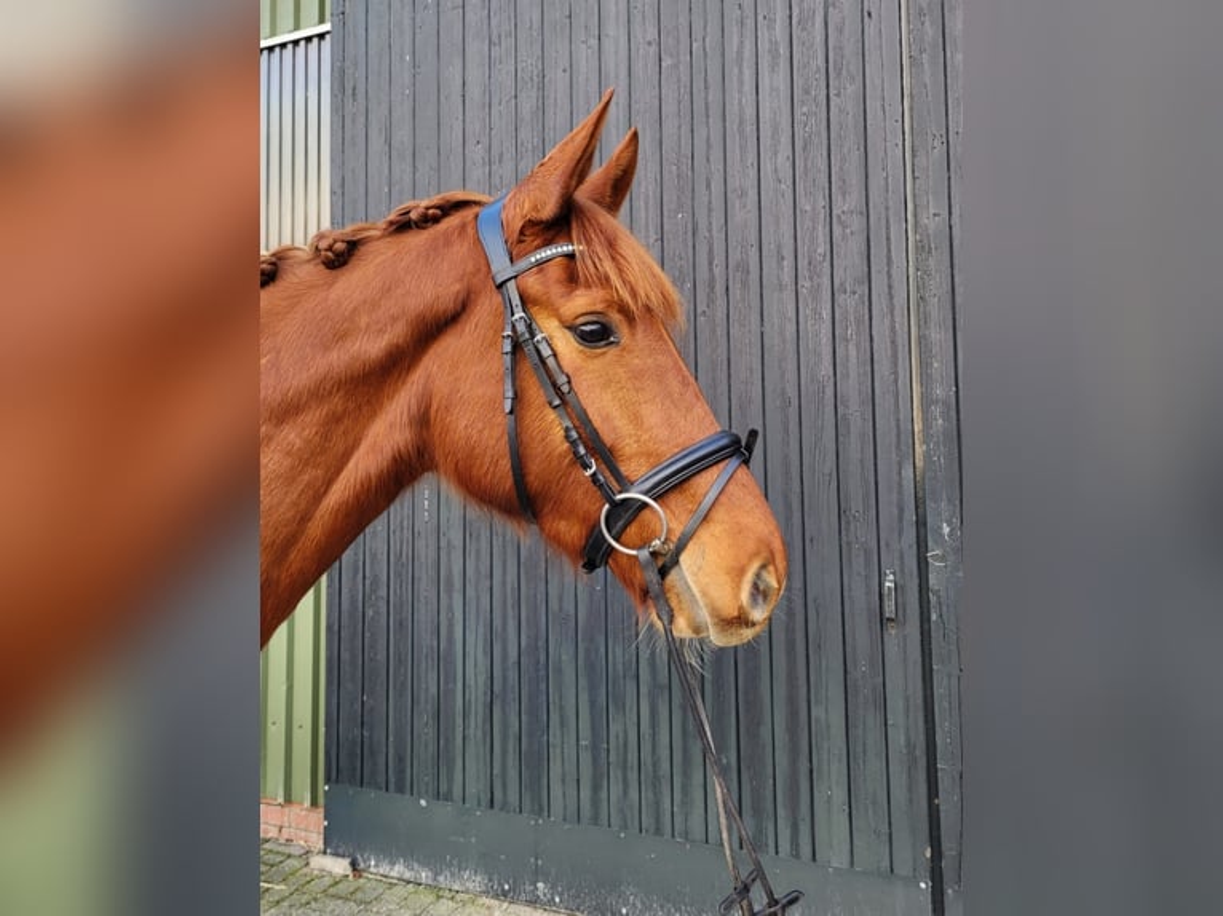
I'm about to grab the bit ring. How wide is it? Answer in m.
Around 0.080 m
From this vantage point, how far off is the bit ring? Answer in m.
Around 0.993 m
